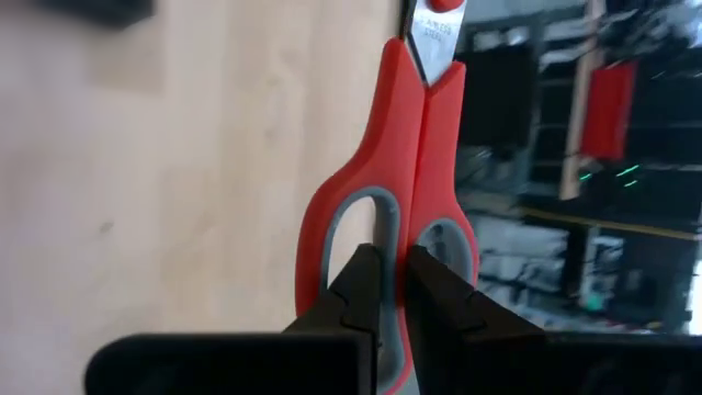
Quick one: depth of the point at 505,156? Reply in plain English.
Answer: It's about 8.6 ft away.
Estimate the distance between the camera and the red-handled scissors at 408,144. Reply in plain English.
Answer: 0.3 ft from the camera.
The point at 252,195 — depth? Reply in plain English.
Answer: Its depth is about 1.1 ft.
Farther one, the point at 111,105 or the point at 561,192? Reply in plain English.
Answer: The farther one is the point at 561,192.
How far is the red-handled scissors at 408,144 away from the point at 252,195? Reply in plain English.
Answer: Close to 0.9 ft.
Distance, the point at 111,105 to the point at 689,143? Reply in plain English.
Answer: Close to 10.3 ft.
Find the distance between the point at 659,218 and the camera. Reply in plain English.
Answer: Roughly 7.7 ft from the viewpoint.
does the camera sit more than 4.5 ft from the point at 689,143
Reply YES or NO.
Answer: YES.
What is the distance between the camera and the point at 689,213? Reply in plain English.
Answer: Depth: 7.5 ft.
